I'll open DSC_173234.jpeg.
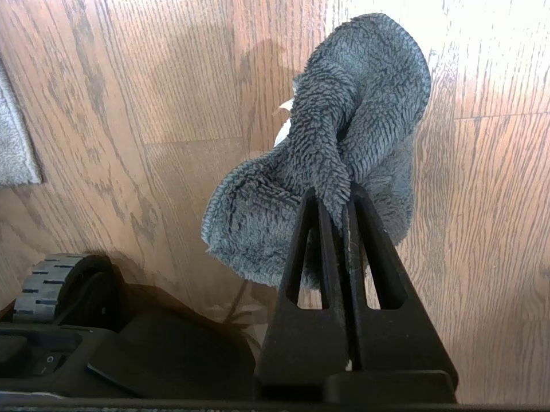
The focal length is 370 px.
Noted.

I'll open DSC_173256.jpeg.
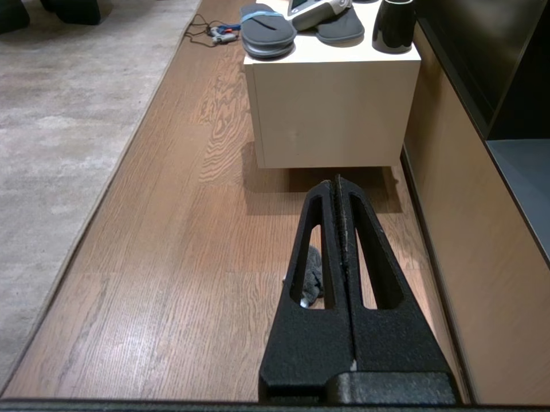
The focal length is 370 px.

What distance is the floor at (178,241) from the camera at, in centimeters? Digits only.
99.1
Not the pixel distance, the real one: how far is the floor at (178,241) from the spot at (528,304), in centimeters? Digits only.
79.1
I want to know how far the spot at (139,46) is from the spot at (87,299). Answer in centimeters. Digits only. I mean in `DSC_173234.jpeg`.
32.1
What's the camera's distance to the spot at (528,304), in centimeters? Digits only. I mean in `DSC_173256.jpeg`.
48.0
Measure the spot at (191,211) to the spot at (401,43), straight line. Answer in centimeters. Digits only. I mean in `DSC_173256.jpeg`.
68.5
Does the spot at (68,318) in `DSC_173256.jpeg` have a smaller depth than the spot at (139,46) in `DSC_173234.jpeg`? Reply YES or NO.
NO
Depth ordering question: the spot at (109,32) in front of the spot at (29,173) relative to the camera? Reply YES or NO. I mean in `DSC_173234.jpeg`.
YES
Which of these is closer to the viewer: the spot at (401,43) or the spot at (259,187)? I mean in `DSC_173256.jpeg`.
spot at (401,43)
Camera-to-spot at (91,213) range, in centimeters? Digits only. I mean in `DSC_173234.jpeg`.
53.1
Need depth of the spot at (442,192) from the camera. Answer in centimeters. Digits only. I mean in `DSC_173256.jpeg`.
80.8
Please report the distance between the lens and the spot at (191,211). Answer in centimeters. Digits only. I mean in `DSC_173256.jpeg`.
106.3
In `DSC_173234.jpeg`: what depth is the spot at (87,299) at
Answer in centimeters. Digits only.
49.3
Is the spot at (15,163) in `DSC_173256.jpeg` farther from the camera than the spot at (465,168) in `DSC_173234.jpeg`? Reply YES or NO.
YES
